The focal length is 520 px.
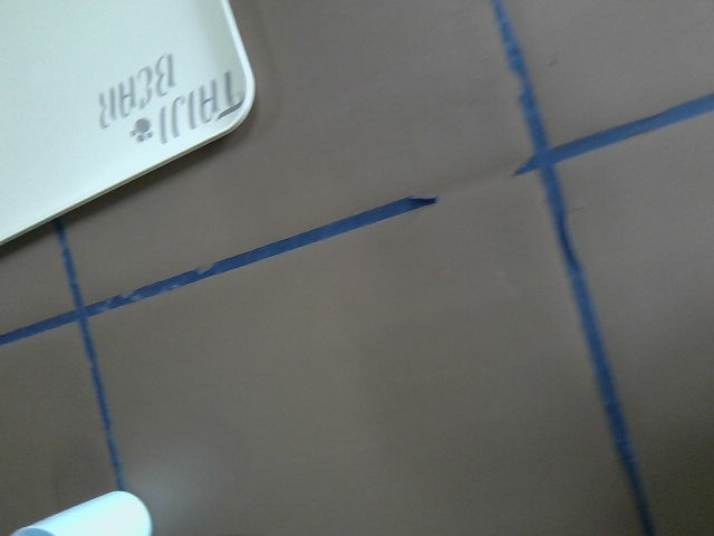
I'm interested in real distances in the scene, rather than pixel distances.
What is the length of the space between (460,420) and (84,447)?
0.331m

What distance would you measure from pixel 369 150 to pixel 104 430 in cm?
33.1

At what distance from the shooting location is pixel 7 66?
0.467 m

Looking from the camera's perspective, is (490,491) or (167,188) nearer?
(490,491)

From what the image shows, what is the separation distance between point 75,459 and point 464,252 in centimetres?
38.6

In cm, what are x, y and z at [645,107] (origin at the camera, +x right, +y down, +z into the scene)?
(17.9, -9.9, 32.2)

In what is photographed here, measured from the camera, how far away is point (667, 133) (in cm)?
31.9

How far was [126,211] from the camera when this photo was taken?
0.434 metres

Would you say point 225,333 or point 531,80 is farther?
point 225,333

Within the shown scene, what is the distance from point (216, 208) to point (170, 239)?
0.164ft

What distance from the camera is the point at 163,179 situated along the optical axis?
1.387ft

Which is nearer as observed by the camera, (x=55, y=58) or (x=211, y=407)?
(x=211, y=407)

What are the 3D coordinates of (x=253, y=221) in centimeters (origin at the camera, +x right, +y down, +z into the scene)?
(-8.1, -3.5, 40.1)

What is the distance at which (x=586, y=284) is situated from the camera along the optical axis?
33.5 cm

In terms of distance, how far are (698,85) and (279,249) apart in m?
0.297

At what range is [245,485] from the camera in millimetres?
409

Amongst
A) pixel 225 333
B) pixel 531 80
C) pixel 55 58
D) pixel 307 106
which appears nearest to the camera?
pixel 531 80

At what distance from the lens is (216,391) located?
41.5cm

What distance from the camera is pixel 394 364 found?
1.222 feet

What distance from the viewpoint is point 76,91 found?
0.445 m

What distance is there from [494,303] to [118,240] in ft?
1.022

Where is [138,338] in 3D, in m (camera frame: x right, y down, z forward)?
(-0.185, 0.061, 0.435)

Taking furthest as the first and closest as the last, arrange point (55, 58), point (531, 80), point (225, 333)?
point (55, 58) > point (225, 333) > point (531, 80)
